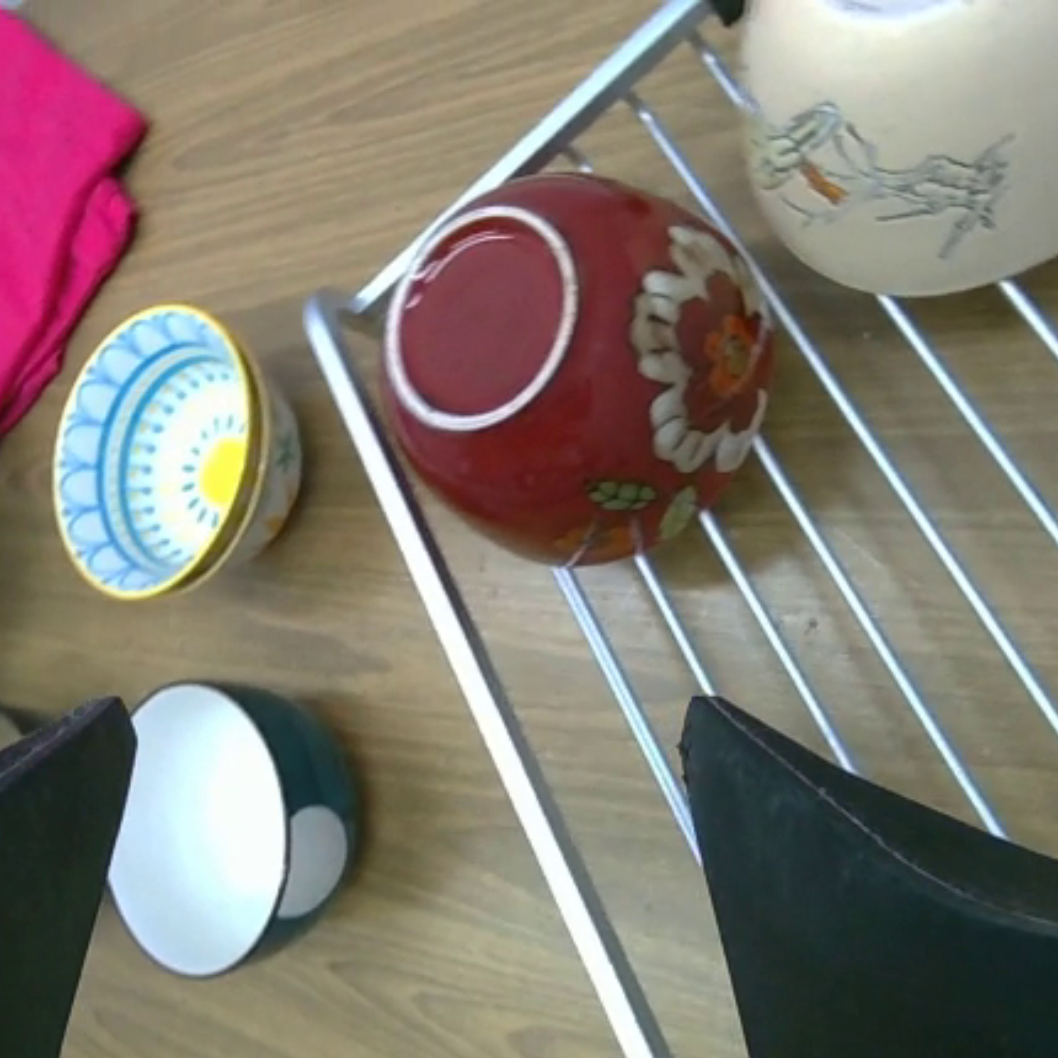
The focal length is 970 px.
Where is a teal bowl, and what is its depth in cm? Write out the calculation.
Pixel: (234, 825)
Edge pixels: (215, 976), (257, 687)
Size in pixels = √((257 − 215)² + (976 − 687)²) = 292 px
Actual size ≈ 10.9 cm
Distance from the camera = focal length × actual size / size in pixels = 970 × 10.9 / 292 = 36.2 cm
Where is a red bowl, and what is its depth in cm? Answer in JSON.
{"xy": [572, 370], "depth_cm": 23.7}
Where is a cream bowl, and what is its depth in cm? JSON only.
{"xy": [953, 124], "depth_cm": 20.3}
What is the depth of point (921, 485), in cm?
28.6
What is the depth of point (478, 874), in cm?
36.9
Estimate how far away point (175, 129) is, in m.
0.514
